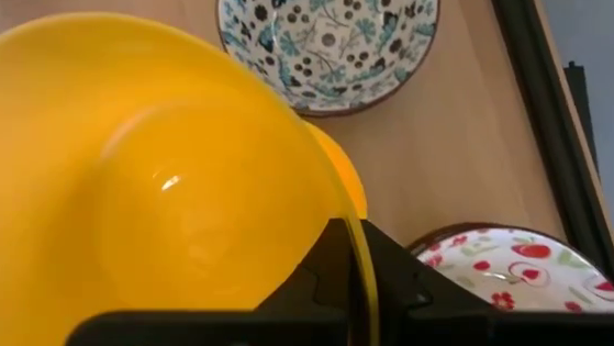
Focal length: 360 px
Of the point at column 271, row 11 and the point at column 159, row 10, the lower depth value goes to the point at column 271, row 11.
Of the point at column 564, row 279 and the point at column 542, row 153, the lower depth value goes to the point at column 564, row 279.
Of the point at column 613, row 28 and the point at column 556, row 132, the lower depth value goes to the point at column 556, row 132.
The point at column 10, row 24 has a depth from the camera of 310 mm.
The Euclidean distance from the point at column 271, row 11 to the point at column 564, row 279 measures 239 mm.
